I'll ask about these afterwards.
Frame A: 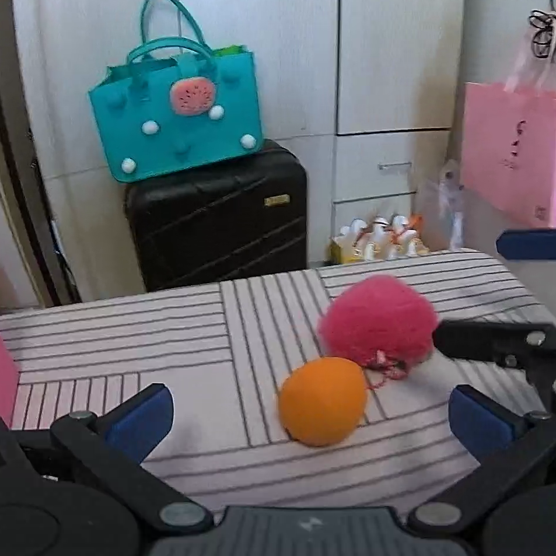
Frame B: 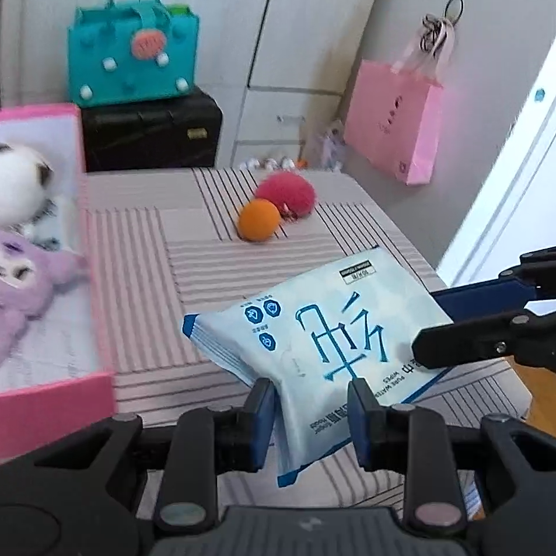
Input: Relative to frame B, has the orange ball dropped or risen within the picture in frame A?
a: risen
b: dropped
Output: b
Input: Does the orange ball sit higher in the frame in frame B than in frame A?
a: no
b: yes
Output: b
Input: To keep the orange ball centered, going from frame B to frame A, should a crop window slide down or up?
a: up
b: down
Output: b
